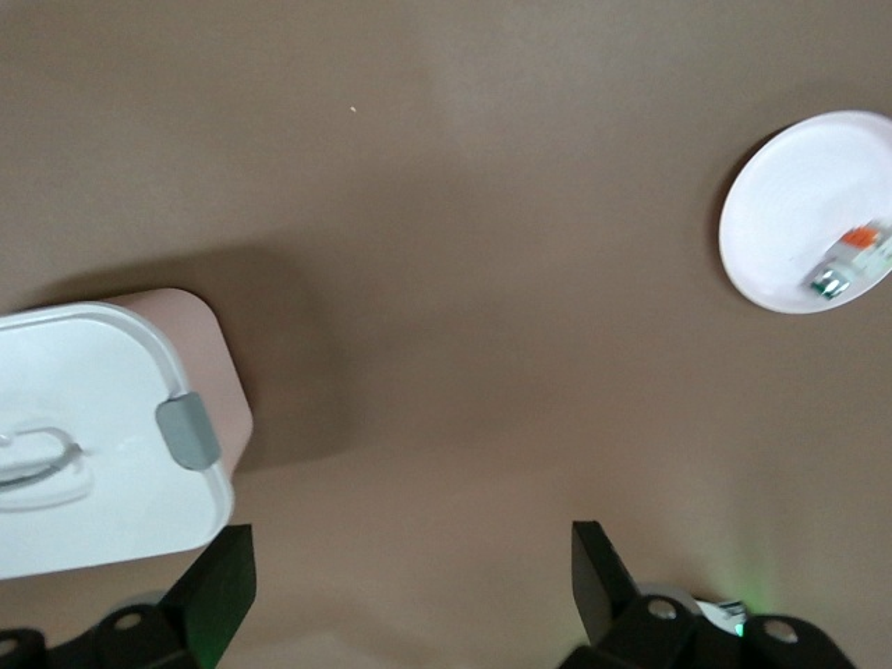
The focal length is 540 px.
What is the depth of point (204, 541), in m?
0.480
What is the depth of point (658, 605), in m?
0.104
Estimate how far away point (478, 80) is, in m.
0.479
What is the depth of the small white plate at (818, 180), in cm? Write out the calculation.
Real span ≈ 18.2 cm
Edges: (805, 120), (805, 312)
Span in the image = 312 - 120 = 192 px
Depth = focal length × real span / span in the image = 540 × 18.2 / 192 = 51.2 cm
